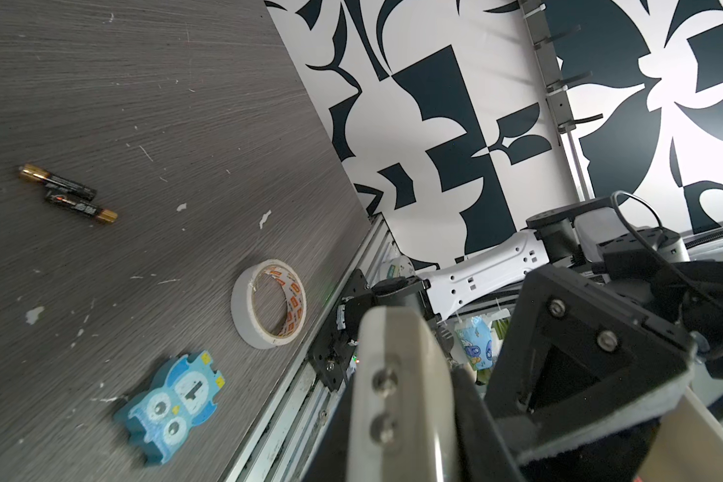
Reading the picture as a north-up map, is the blue owl tile near column 164, row 412 further north than the tape roll?
no
With depth measured from the camera, does `depth(the tape roll) < depth(the blue owl tile near column 164, row 412)` hold?
no
In the camera image, which way does the gripper travel when it goes straight from the tape roll over to the blue owl tile near column 164, row 412: right or left?
left
Taking the top-left corner as the origin, which would have the maximum y pixel coordinate, the blue owl tile near column 164, row 412 or the tape roll?
the blue owl tile
If this image were rotated 180 degrees, on which side of the blue owl tile near column 164, row 412 would the tape roll be, right or left?
left
